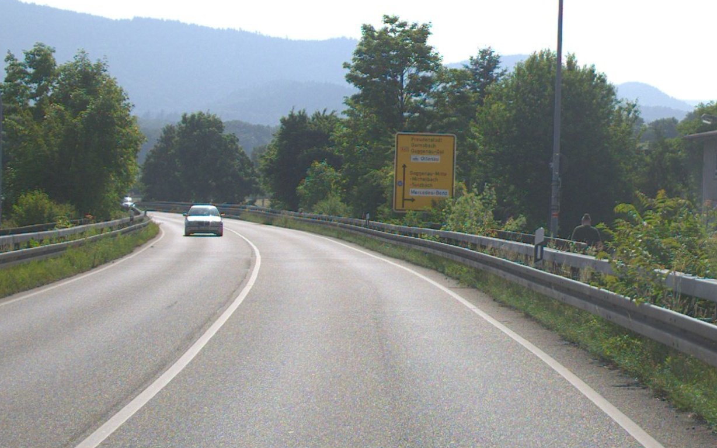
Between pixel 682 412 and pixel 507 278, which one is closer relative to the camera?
pixel 682 412

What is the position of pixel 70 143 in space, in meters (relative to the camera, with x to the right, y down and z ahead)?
(-10.26, -2.85, 71.77)

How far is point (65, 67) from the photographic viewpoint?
77182 mm

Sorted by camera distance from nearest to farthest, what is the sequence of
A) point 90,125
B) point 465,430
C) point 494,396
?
1. point 465,430
2. point 494,396
3. point 90,125

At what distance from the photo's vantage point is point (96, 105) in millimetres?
76077

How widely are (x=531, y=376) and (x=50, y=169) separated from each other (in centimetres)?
5745

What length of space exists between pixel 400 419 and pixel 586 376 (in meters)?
3.71

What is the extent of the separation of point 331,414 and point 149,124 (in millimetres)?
60989

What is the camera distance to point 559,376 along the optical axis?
1731 centimetres

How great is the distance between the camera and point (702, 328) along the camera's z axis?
50.1 feet

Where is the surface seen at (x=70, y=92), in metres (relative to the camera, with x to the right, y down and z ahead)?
(-10.92, -4.96, 76.43)

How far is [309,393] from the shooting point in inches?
627

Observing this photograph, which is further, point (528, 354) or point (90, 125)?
point (90, 125)

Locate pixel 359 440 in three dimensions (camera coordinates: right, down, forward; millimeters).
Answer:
(9, 1373, 12790)

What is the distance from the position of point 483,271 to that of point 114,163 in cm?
3674

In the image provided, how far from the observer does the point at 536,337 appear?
73.5 ft

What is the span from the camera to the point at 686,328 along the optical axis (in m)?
16.2

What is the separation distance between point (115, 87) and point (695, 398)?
63327 mm

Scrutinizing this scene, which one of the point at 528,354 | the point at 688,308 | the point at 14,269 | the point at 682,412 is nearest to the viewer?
the point at 682,412

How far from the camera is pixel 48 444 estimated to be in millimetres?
12707

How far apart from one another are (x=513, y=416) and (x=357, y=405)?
1.33 metres

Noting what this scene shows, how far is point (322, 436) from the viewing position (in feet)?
42.8

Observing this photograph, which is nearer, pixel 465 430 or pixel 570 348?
pixel 465 430
